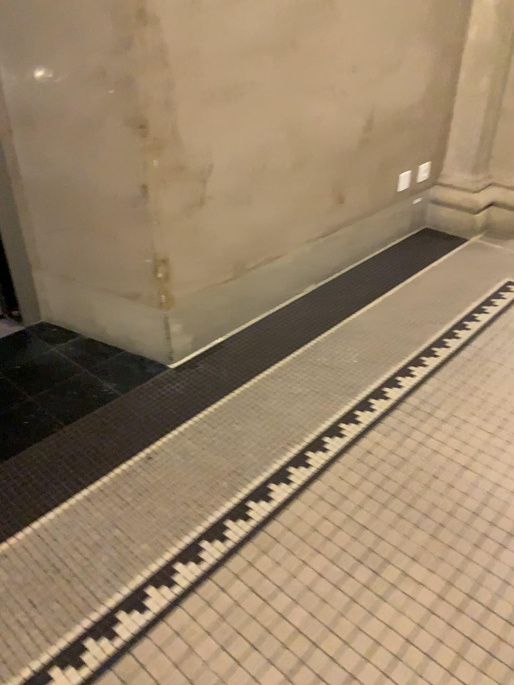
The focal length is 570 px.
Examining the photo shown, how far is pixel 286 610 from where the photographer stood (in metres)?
1.20

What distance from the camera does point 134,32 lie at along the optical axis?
1.41 m

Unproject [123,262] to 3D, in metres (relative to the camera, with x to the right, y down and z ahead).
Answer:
(-0.43, -0.23, 1.82)

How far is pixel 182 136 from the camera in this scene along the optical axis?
1.63 metres

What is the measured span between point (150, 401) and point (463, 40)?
2.16 m

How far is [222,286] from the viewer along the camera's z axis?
2010 mm

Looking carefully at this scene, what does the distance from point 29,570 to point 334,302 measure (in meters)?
1.48

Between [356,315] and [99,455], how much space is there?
3.67 ft

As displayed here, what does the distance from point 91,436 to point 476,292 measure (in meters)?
1.65

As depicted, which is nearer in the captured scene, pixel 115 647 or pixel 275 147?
pixel 115 647

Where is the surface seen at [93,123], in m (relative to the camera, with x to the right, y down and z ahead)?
(-0.46, -0.60, 1.60)

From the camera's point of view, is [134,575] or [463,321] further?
[463,321]

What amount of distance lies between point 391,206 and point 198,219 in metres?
1.25

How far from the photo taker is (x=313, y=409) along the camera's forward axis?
1.74m

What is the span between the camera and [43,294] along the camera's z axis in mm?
2092

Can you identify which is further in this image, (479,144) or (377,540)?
(479,144)

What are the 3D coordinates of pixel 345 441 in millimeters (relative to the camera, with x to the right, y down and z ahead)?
(256, 304, 1625)

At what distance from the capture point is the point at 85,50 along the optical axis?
4.91ft

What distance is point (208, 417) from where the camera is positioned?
5.62ft

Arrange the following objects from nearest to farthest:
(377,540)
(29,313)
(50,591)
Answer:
(50,591), (377,540), (29,313)

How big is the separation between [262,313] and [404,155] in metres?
1.08

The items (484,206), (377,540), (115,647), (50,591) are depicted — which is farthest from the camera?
(484,206)

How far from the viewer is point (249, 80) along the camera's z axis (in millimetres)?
1743
